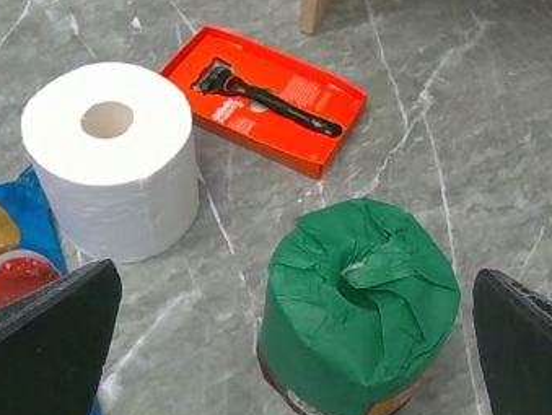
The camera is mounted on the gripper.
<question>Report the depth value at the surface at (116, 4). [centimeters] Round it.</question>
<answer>Somewhere near 66 centimeters.</answer>
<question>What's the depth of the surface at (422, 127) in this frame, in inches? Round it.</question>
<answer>I'd estimate 23 inches.</answer>
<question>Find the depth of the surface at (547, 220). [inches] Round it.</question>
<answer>It's about 21 inches away.</answer>
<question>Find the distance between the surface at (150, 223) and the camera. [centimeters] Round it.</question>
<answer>46 centimeters from the camera.</answer>
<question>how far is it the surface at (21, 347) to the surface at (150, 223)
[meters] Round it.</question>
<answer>I get 0.36 meters.</answer>
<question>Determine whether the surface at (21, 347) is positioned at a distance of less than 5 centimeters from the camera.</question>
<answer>no</answer>
